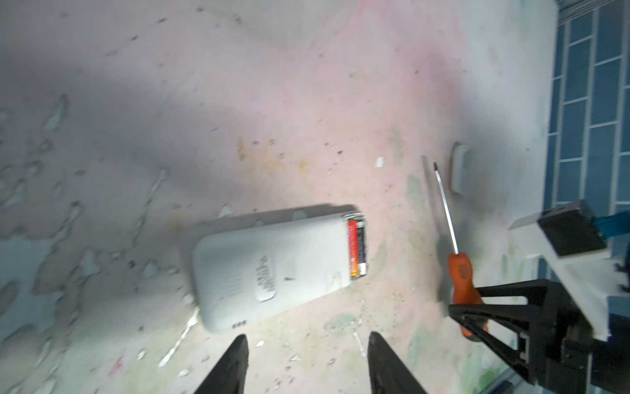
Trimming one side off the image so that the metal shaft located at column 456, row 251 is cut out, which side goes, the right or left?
right
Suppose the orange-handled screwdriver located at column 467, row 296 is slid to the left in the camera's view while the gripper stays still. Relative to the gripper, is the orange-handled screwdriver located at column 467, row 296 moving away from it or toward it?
toward it
